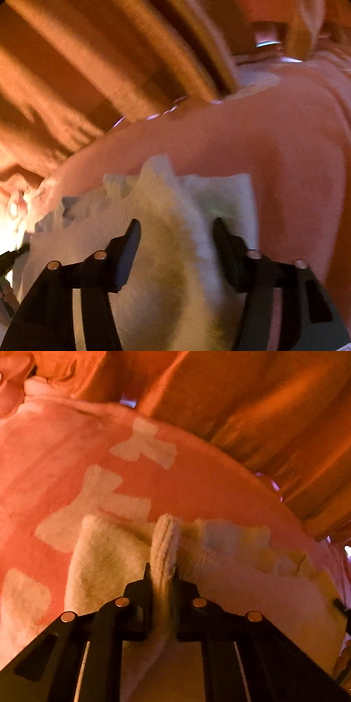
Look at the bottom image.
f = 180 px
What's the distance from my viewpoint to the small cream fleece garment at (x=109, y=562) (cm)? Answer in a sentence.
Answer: The range from the camera to the small cream fleece garment at (x=109, y=562) is 11.5cm.
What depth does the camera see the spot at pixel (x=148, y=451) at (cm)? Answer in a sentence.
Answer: In camera coordinates, the spot at pixel (x=148, y=451) has a depth of 21.4cm.
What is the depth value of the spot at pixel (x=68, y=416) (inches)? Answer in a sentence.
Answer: Measured from the camera, the spot at pixel (x=68, y=416) is 7.2in away.
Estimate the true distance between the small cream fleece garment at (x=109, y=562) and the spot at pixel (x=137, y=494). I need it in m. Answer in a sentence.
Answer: From the small cream fleece garment at (x=109, y=562) to the spot at pixel (x=137, y=494) it is 0.087m.
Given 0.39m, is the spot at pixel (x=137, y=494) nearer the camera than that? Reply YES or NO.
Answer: YES
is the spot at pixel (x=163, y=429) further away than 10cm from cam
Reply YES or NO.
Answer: YES
